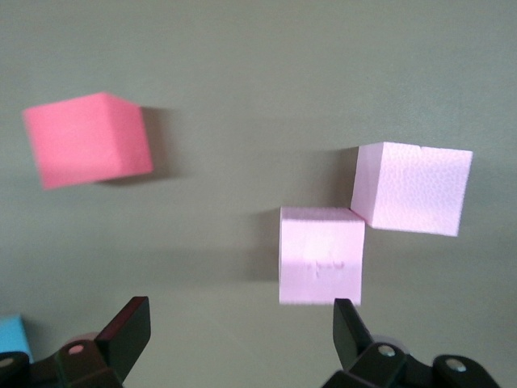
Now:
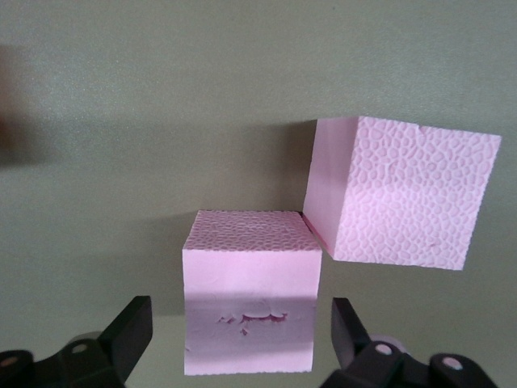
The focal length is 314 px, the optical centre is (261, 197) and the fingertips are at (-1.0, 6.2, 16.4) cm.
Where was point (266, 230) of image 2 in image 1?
[328, 214]
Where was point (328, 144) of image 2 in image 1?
[366, 160]
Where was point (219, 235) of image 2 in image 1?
[300, 216]
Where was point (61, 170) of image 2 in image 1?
[196, 181]
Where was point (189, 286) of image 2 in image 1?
[285, 244]
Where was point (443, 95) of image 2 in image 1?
[446, 128]
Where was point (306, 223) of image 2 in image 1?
[353, 212]
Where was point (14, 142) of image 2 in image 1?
[169, 165]
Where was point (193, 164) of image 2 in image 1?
[278, 176]
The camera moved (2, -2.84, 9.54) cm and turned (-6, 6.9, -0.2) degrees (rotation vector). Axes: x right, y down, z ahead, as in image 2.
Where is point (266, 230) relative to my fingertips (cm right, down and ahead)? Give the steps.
Match in image 1: (328, 214)
Lens distortion: small
Corrected for the turn = (328, 214) rotated by (6, -6.9, 0.2) degrees = (289, 181)
Shift in y = 181 - 230 = -49 px
Pixels from centre = 181 - 197 = -16 px
Depth = (focal length * move down - pixels from centre * move ahead) / shift = (314 * (-2.84) - (-16) * 9.54) / (-49) = (-891.76 - (-152.64)) / (-49) = -739.12 / (-49) = 15.1 cm
Right of the camera = (x - centre x) * depth / focal length = (266 - 261) * 15.1 / 314 = 0.2 cm
Down from the camera = (y - centre y) * depth / focal length = (230 - 197) * 15.1 / 314 = 1.6 cm
Offset = (right, down, depth) - fingertips = (0.2, 1.6, 15.1) - (-1.0, 6.2, 16.4) = (1.2, -4.6, -1.3) cm
Between the fingers? no
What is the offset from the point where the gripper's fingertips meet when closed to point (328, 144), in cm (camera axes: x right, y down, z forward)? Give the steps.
Match in image 1: (366, 160)
Lens distortion: small
Corrected for the turn = (366, 160) rotated by (6, -6.9, 0.2) degrees = (327, 128)
Shift in y = 128 - 144 = -16 px
Pixels from centre = 128 - 197 = -69 px
Depth = (focal length * move down - pixels from centre * move ahead) / shift = (314 * (-2.84) - (-69) * 9.54) / (-16) = (-891.76 - (-658.26)) / (-16) = -233.5 / (-16) = 14.6 cm
Right of the camera = (x - centre x) * depth / focal length = (328 - 261) * 14.6 / 314 = 3.1 cm
Down from the camera = (y - centre y) * depth / focal length = (144 - 197) * 14.6 / 314 = -2.5 cm
Offset = (right, down, depth) - fingertips = (3.1, -2.5, 14.6) - (-1.0, 6.2, 16.4) = (4.1, -8.7, -1.8) cm
Between the fingers? no
